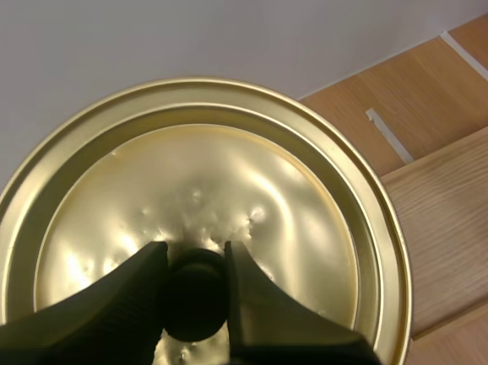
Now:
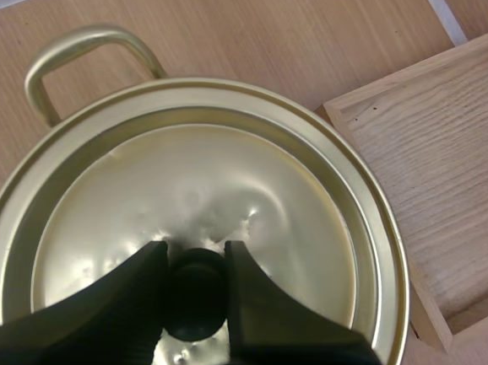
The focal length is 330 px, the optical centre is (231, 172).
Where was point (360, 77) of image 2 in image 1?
hidden
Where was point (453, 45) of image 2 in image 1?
[406, 164]
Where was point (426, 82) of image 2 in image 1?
[388, 188]
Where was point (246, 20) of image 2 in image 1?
hidden
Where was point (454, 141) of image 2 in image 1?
[410, 222]
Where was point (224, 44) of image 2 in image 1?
hidden
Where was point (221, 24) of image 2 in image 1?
hidden
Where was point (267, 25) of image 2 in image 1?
hidden
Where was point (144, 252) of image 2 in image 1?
on the gripper
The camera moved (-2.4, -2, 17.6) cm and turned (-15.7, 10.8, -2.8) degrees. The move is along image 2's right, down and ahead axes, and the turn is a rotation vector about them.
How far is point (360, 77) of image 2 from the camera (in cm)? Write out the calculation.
Same point in image 1: hidden, so can't triangulate
Depth ≈ 22.7 cm
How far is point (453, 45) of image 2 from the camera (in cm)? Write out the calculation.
Same point in image 1: (406, 164)
Lens distortion: small
Corrected for the turn = (406, 164) rotated by (15.7, -10.8, 2.8) degrees = (340, 82)
Disparity in x = 340 − 453 = -113 px
Pixels from centre = 340 − 231 = 109 px
Depth = (focal length × move right − pixels from centre × move ahead) ÷ disparity = (330 × (-2.4) − 109 × 17.6) ÷ (-113) = (-792 − 1918.4) ÷ (-113) = -2710.4 ÷ (-113) = 24.0 cm
